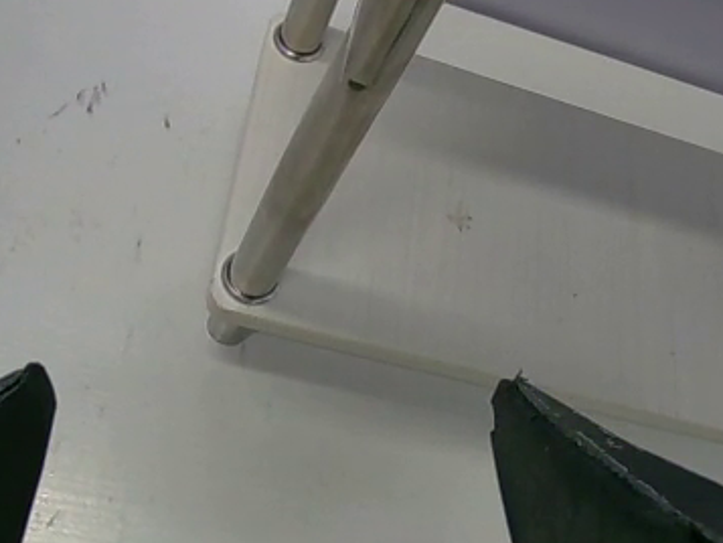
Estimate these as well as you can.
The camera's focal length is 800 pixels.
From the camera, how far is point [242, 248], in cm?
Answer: 36.2 cm
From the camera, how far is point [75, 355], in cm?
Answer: 41.5 cm
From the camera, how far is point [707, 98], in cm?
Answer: 66.7 cm
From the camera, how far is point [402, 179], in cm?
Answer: 45.2 cm
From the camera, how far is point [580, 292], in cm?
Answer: 46.1 cm
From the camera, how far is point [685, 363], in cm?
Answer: 46.6 cm
